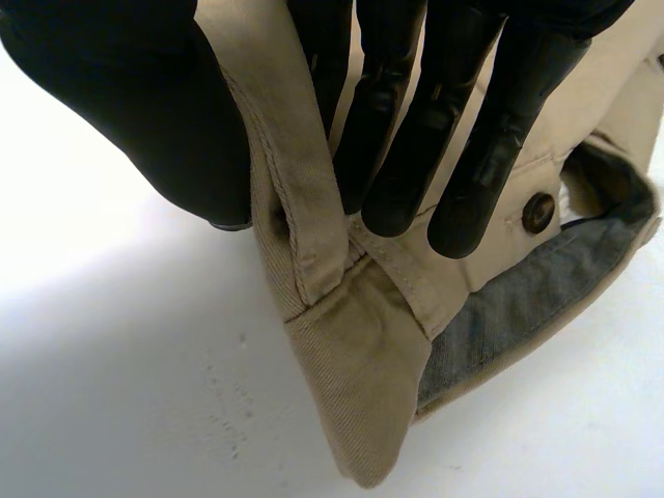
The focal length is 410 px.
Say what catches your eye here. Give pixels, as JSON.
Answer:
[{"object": "waistband", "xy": [363, 374]}]

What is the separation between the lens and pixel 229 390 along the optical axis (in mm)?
194

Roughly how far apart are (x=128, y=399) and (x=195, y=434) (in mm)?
35

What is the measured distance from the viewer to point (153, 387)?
18.9 centimetres

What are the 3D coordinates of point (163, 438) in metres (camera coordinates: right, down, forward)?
(-0.075, 0.088, 0.185)

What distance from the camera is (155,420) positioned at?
0.612ft

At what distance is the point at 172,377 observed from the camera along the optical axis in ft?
0.631

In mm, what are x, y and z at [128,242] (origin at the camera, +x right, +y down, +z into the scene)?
(-102, -2, 208)

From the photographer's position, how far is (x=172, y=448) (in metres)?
0.184

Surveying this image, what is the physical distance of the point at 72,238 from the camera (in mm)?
205

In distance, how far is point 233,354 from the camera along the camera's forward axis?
199 mm

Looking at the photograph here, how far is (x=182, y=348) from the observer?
7.74 inches
